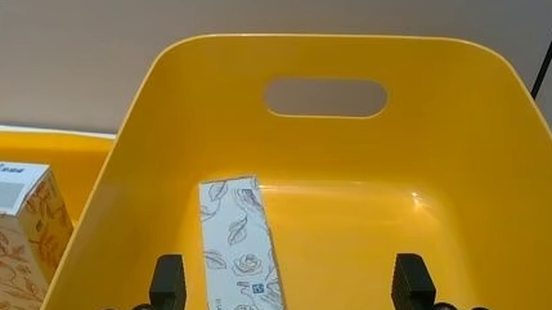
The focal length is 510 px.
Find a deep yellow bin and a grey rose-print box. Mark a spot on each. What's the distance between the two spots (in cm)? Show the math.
Deep yellow bin: at (456, 176), depth ≈ 33.7 cm
Grey rose-print box: at (245, 295), depth ≈ 23.3 cm
Difference across the image ≈ 14.8 cm
Depth difference = 33.7 - 23.3 = 10.4 cm
Straight-line distance = √(difference across the image² + depth difference²) = √(14.8² + 10.4²) = 18.1 cm
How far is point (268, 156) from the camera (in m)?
0.37
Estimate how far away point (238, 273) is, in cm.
24.3
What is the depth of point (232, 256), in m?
0.25
